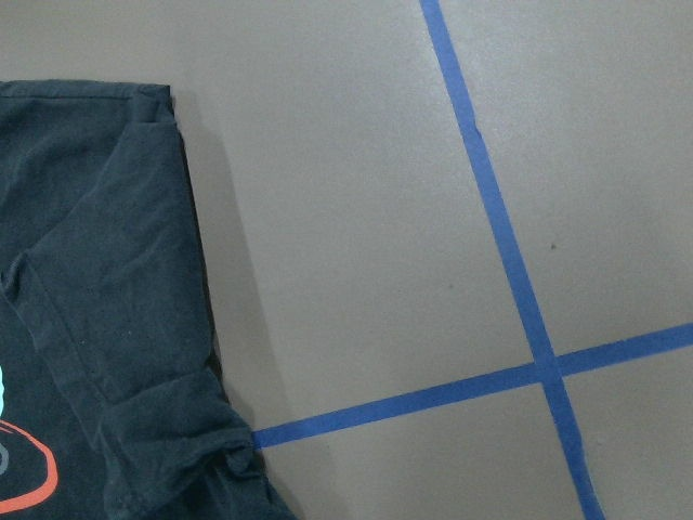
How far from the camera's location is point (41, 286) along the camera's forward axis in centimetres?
31.9

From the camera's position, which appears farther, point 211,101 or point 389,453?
point 211,101

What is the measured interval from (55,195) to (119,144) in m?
0.066

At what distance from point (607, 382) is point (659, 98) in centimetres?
14.5

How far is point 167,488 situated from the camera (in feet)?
0.829

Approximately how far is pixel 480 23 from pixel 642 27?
0.083m

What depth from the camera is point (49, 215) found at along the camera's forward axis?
0.331 m

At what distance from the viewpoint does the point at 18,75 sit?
1.195 ft

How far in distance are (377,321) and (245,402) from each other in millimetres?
87

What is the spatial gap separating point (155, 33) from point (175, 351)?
0.218 metres

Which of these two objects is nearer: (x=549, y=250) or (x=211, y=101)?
(x=549, y=250)

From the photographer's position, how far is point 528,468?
0.785 feet

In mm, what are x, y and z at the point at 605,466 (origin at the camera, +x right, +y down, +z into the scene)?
(120, 97, 232)

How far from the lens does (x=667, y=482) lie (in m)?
0.225

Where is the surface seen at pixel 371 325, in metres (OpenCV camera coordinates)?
(0.013, 0.036, 0.269)

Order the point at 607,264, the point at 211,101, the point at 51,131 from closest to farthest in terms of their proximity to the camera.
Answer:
the point at 607,264 < the point at 211,101 < the point at 51,131

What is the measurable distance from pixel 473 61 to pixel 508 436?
200mm

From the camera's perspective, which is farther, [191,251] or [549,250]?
[191,251]

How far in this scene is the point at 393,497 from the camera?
252 millimetres

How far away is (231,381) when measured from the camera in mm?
283

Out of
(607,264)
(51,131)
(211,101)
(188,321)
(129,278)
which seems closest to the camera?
(607,264)

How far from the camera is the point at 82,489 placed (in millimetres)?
294

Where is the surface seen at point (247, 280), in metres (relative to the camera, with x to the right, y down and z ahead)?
(-0.058, 0.013, 0.291)
